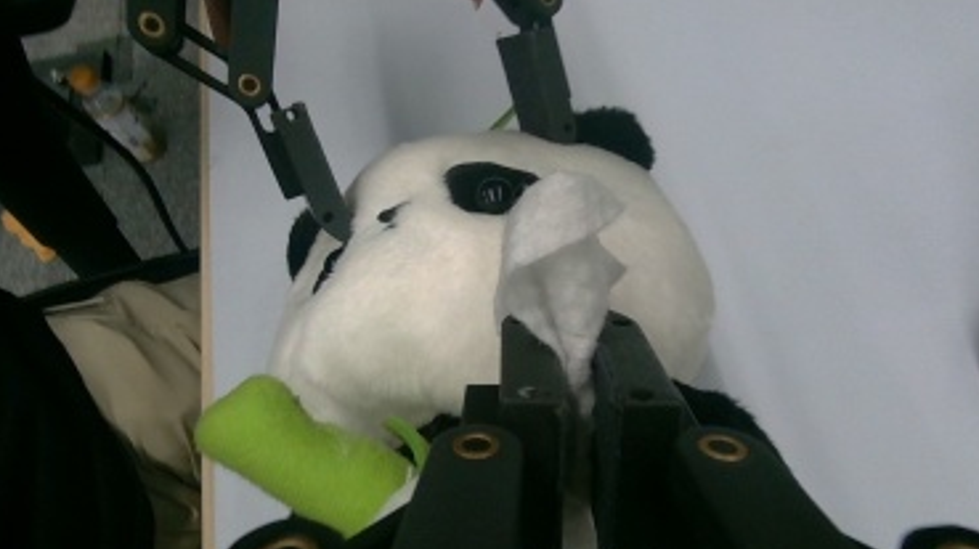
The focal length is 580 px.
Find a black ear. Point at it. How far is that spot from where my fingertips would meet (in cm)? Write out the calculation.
Where the fingertips would meet: pixel (552, 344), depth ≈ 11.2 cm
Black ear: pixel (611, 131), depth ≈ 18.5 cm
Forward = object depth − fingertip depth = 18.5 − 11.2 = 7.3 cm
Right of the fingertips ≈ 2.5 cm
Down from the fingertips ≈ -6.4 cm
Distance = √(forward² + right² + down²) = √(7.3² + 2.5² + (-6.4)²) = 10.0 cm
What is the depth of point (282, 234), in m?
0.272
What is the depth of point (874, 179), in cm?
27.4
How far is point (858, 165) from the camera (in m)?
0.278
